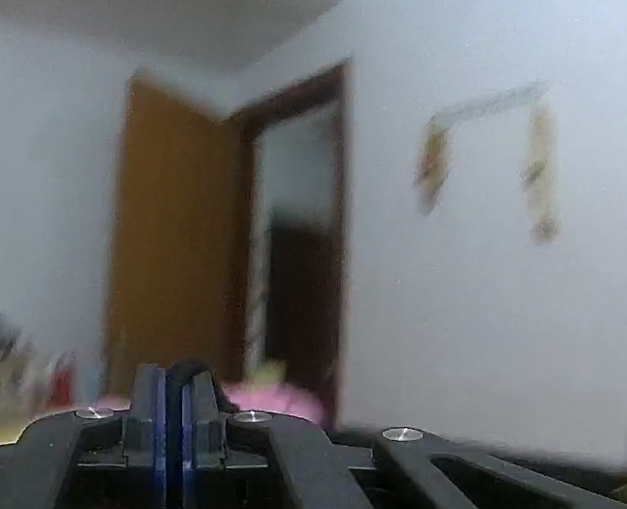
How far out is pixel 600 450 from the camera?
1.593 meters

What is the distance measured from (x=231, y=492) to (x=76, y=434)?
25 millimetres

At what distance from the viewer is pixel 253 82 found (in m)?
3.028

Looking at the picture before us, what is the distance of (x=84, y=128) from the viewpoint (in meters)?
2.712

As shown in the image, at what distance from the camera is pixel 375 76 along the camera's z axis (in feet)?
7.844

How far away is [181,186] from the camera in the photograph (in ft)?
9.036

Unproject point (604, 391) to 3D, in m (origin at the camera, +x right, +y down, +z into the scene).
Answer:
(0.758, 0.349, 1.609)

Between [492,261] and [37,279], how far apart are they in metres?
1.733

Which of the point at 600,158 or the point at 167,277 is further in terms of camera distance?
the point at 167,277

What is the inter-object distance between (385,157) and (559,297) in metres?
0.838

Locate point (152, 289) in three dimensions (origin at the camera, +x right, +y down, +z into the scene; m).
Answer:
(-0.617, 0.136, 2.575)

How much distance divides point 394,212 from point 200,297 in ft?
3.167

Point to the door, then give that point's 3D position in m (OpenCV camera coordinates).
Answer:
[173, 244], at (-0.559, -0.040, 2.688)

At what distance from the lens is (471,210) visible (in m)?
2.016

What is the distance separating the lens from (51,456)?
84 mm

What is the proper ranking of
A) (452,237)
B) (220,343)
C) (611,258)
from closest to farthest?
(611,258) → (452,237) → (220,343)

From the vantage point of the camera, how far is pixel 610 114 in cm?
165.7

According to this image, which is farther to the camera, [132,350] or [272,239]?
[272,239]
